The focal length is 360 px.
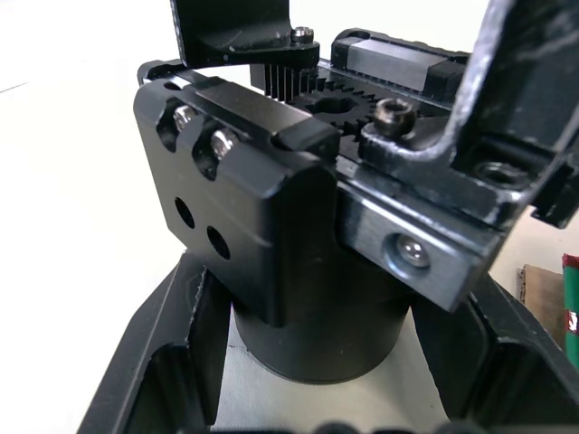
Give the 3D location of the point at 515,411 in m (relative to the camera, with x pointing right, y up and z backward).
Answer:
(0.039, -0.034, -0.060)

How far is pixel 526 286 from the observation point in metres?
0.103

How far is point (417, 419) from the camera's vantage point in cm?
8.4

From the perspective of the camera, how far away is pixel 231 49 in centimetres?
7.0

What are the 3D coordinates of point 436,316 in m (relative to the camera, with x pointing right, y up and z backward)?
(0.031, -0.022, -0.075)

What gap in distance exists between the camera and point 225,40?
6.9cm

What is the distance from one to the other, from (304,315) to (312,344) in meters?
0.021

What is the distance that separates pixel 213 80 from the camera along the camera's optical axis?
0.222 feet

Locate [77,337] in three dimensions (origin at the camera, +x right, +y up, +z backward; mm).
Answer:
(-58, -34, -96)

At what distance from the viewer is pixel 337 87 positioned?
73 mm

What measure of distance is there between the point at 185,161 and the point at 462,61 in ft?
0.191

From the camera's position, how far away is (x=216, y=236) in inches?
2.42

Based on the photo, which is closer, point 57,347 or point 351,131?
point 351,131

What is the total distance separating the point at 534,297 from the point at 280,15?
0.331ft

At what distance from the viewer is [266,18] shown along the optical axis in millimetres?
74

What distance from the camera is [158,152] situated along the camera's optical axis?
0.063 metres

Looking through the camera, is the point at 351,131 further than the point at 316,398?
No

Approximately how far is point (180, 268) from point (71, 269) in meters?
0.061

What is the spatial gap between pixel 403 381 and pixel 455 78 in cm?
7.1

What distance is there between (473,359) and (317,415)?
0.133 feet
